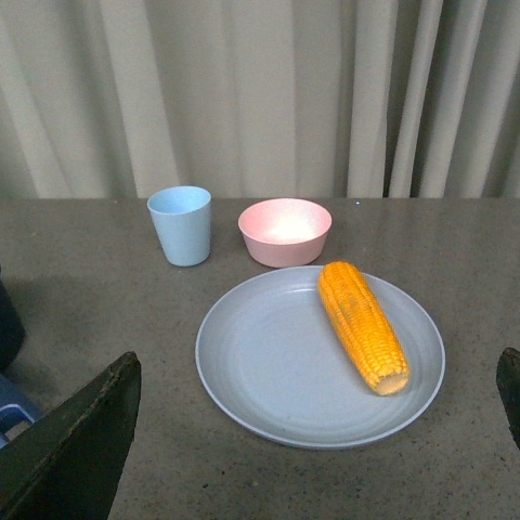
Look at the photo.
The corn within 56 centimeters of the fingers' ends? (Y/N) Y
